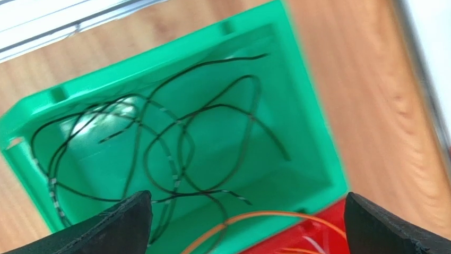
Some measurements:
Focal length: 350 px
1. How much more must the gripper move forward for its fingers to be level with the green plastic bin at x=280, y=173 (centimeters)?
Approx. 8.2 cm.
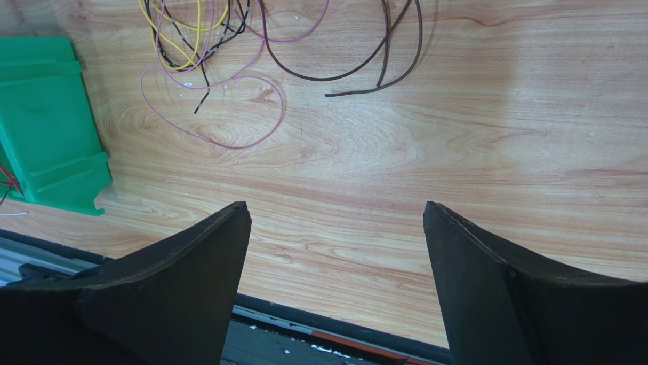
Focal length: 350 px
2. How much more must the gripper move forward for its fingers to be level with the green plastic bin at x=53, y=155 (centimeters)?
Approx. 12.3 cm.
